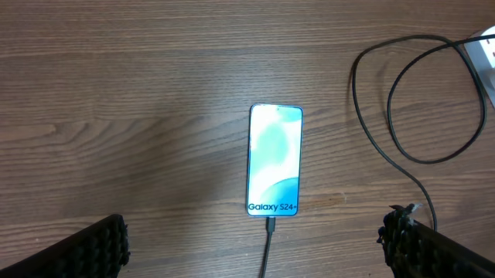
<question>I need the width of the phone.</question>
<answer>Approx. 7.4 centimetres</answer>
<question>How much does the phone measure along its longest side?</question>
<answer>Approx. 15.6 centimetres</answer>
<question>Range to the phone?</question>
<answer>Approx. 35.3 centimetres</answer>
